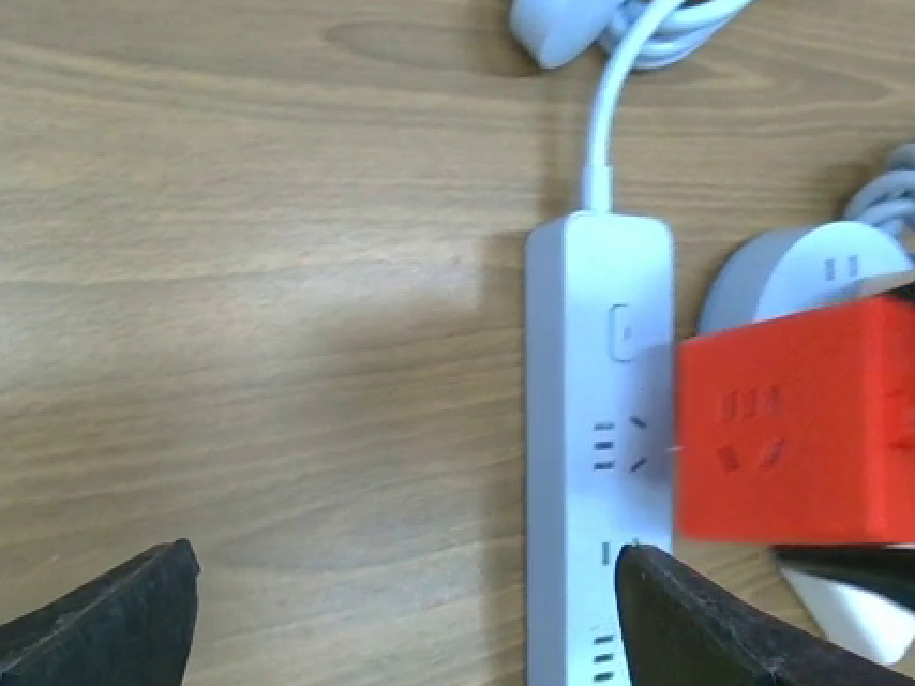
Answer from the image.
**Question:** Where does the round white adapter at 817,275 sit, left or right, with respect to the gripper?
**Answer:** right

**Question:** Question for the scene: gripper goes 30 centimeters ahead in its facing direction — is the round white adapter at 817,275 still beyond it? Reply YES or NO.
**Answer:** NO

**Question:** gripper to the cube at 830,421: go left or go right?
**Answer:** right

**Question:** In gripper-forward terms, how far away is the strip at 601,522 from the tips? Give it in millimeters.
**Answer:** roughly 75 millimeters

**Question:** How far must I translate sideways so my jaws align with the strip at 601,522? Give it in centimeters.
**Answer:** right: 5.8 centimeters

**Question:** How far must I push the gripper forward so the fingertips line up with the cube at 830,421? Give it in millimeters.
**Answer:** roughly 53 millimeters

